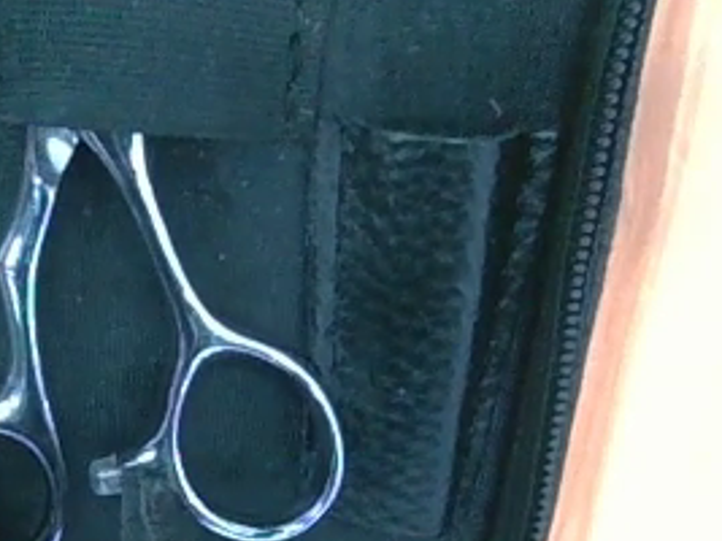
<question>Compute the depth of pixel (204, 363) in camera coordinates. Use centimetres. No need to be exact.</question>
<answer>14 centimetres</answer>
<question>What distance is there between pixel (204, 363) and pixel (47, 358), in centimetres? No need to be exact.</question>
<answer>2 centimetres</answer>
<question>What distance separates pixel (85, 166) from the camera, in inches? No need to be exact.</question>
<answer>5 inches</answer>
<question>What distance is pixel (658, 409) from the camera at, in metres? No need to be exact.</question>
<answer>0.18 metres</answer>
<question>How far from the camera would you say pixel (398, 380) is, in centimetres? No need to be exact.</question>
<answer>15 centimetres</answer>
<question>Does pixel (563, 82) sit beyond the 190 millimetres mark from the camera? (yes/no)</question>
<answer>No</answer>
